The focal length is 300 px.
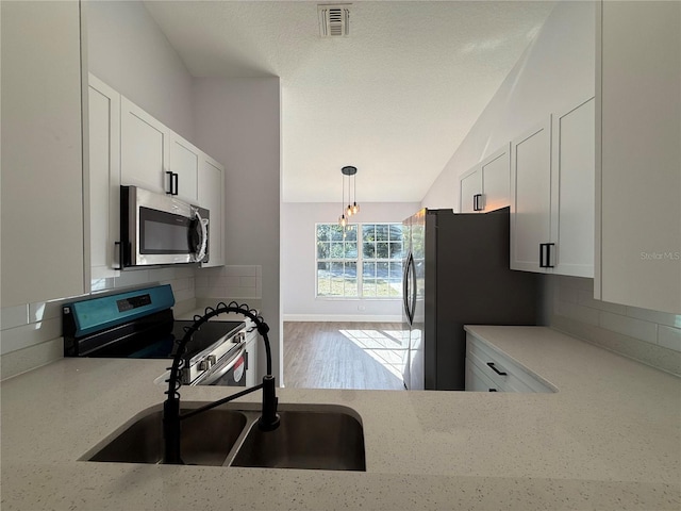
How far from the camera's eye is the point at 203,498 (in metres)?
0.57

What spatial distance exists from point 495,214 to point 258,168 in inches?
76.2

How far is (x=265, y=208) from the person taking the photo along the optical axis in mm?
2574

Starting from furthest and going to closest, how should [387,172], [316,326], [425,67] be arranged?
[316,326], [387,172], [425,67]

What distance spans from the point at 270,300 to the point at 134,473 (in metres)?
1.92

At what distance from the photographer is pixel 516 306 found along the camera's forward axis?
2.04 meters

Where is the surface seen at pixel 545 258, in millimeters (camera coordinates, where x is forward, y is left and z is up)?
(1651, -1144, -15)

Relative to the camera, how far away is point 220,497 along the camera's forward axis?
1.87ft

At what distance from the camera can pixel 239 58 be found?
7.73 feet

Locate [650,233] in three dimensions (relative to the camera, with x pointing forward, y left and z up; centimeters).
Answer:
(73, -77, 5)

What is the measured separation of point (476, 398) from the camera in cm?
97

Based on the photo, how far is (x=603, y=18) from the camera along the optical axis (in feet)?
2.76

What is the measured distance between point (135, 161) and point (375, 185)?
419 centimetres

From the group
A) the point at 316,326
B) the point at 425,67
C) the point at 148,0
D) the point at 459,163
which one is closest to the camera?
the point at 148,0

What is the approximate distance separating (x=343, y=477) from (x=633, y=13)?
1.32m

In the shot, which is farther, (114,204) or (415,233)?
(415,233)

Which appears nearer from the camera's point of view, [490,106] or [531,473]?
[531,473]

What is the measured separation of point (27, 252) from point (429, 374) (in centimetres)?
213

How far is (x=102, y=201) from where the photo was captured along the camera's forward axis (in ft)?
4.33

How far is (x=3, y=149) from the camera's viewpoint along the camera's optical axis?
0.60 m

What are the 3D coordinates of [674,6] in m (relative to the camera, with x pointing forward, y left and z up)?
(0.68, -0.76, 0.57)

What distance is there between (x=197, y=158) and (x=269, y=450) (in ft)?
6.41
